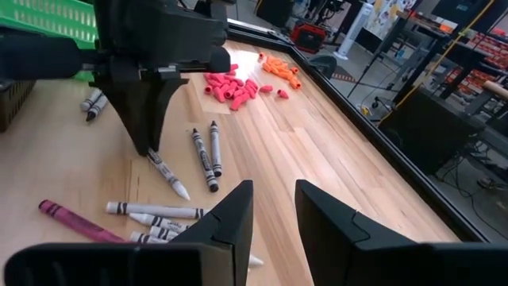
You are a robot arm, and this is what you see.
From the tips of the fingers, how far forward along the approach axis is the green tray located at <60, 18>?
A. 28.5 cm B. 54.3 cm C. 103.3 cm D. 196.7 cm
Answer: A
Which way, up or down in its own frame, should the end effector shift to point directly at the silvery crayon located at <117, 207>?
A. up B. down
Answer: B
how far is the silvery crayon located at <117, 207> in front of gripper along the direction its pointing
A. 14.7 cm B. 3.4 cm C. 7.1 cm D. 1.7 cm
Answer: C
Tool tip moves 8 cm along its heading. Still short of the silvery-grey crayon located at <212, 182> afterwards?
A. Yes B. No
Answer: A
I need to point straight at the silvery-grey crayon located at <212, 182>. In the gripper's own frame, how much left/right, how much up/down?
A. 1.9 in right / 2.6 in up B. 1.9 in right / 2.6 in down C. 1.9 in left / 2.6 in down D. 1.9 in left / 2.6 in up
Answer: C
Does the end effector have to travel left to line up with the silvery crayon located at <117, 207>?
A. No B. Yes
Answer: B
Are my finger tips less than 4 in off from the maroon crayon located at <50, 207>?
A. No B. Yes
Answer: A
